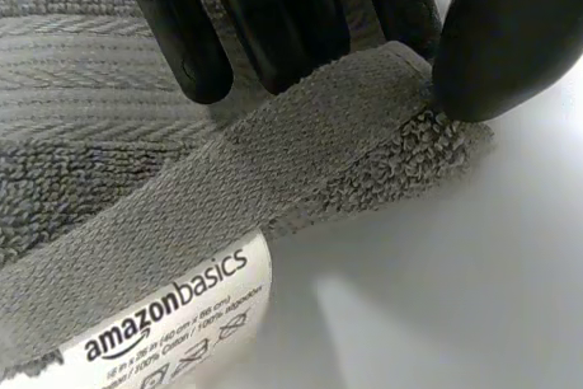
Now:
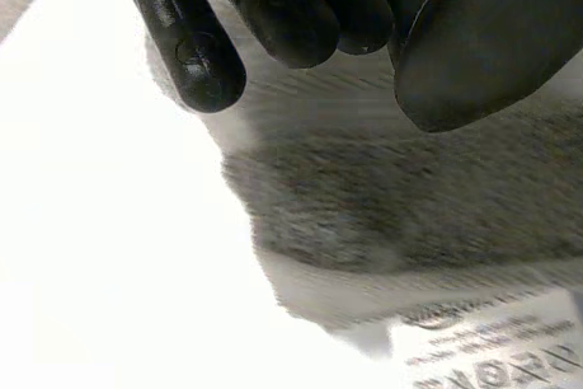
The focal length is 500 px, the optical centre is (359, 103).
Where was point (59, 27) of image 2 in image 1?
out of view
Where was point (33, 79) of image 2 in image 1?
out of view
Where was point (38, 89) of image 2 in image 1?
out of view
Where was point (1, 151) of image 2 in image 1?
out of view
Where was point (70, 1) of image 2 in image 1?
out of view
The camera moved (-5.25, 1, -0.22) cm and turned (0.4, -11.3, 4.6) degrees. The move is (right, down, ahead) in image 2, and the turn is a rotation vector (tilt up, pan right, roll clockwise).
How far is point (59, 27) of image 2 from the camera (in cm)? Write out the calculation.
In image 1: out of view, so can't triangulate
Depth by eye ≈ 53.5 cm
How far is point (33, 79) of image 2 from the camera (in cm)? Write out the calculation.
In image 1: out of view, so can't triangulate
Depth by eye ≈ 50.1 cm
